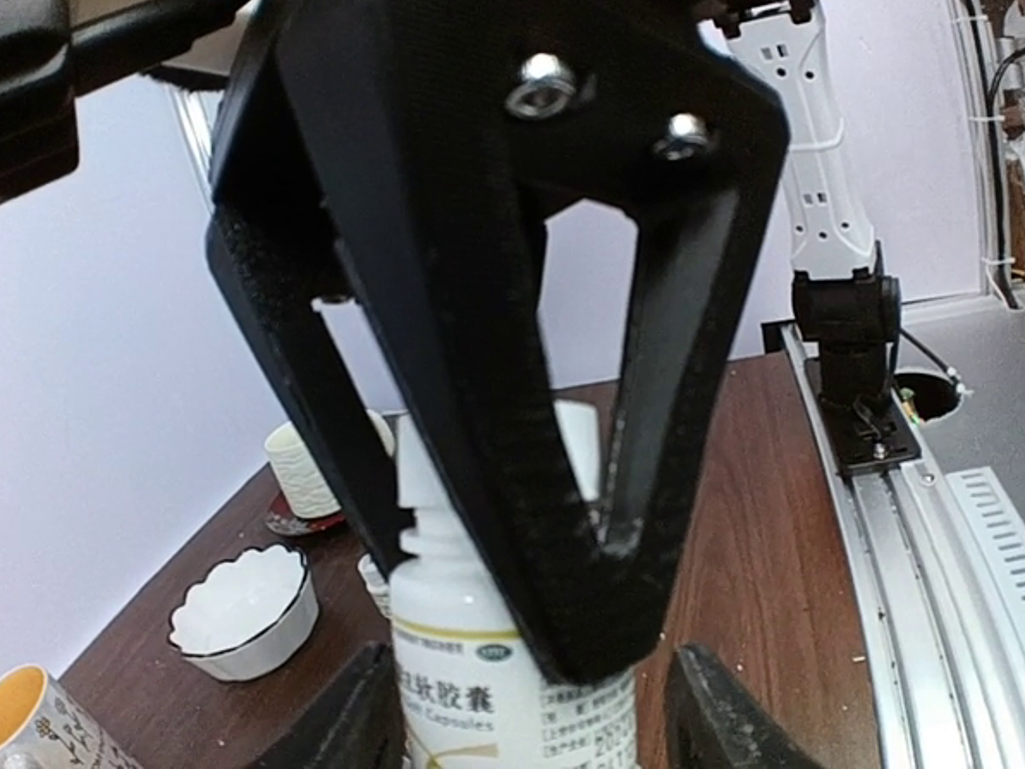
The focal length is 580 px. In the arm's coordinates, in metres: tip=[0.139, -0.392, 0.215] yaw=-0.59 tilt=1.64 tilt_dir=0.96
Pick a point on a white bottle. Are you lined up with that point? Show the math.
White bottle: at (482, 707)
Going straight down, the gripper lands at: (536, 673)
Error right in the image ~ 0.001 m
Error up in the image ~ -0.027 m
Image right, in the arm's axes = (cos(yaw), sin(yaw)) = (cos(-0.59), sin(-0.59)) = (0.831, -0.556)
Image up, in the arm's axes = (-sin(yaw), cos(yaw)) = (0.556, 0.831)
Move = error right * image right + error up * image up = 0.001 * (0.831, -0.556) + (-0.027) * (0.556, 0.831) = (-0.014, -0.023) m
Target = tip + move = (0.139, -0.392) + (-0.014, -0.023) = (0.125, -0.415) m
Length of the move = sqrt((-0.014)**2 + (-0.023)**2) = 0.027 m
Lined up (within 0.02 m)? 0.027 >= 0.02, so no
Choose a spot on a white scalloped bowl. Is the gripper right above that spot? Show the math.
White scalloped bowl: at (248, 615)
Going straight down, the gripper lands at: (536, 673)
Error right in the image ~ -0.315 m
Error up in the image ~ 0.264 m
Image right, in the arm's axes = (cos(yaw), sin(yaw)) = (cos(-0.59), sin(-0.59)) = (0.831, -0.556)
Image up, in the arm's axes = (-sin(yaw), cos(yaw)) = (0.556, 0.831)
Move = error right * image right + error up * image up = -0.315 * (0.831, -0.556) + 0.264 * (0.556, 0.831) = (-0.115, 0.395) m
Target = tip + move = (0.139, -0.392) + (-0.115, 0.395) = (0.024, 0.003) m
Length of the move = sqrt((-0.115)**2 + 0.395**2) = 0.411 m
Lined up (within 0.02 m)? 0.411 >= 0.02, so no
